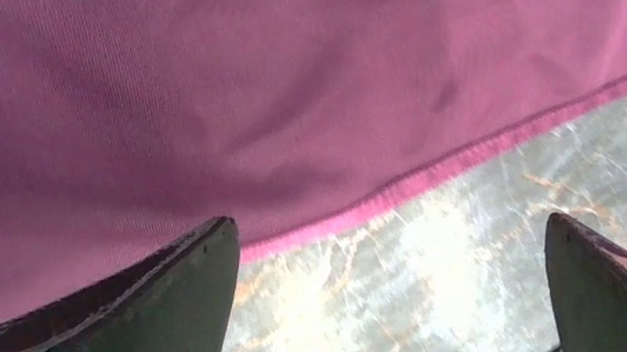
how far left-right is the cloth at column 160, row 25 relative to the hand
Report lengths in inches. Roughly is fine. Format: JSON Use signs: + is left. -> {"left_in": 2}
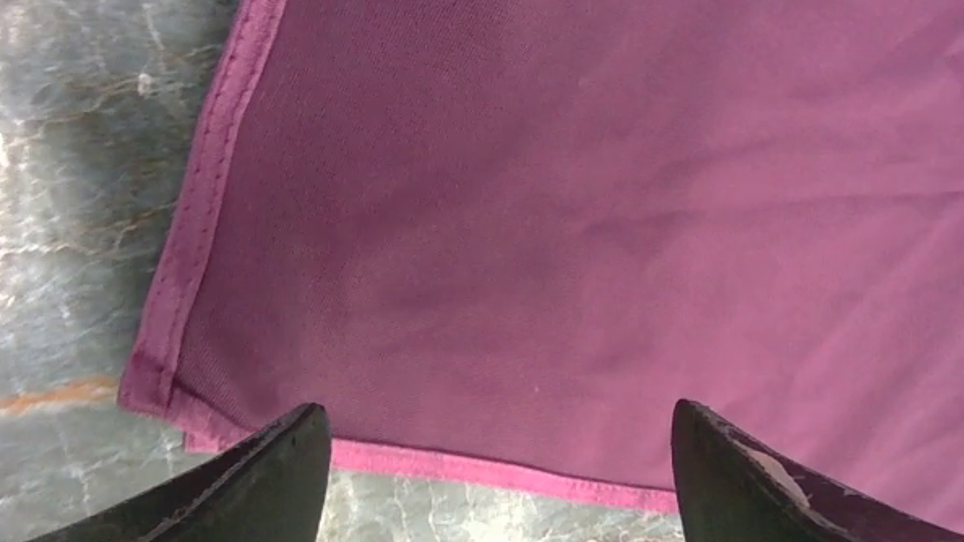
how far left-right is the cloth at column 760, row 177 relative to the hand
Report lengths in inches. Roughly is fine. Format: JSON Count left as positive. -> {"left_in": -3}
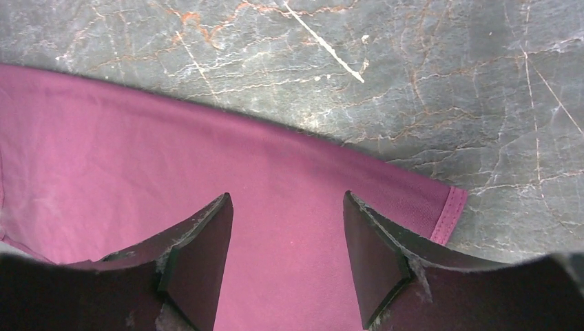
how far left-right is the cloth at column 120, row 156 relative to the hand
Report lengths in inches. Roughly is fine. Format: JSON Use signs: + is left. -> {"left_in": 6}
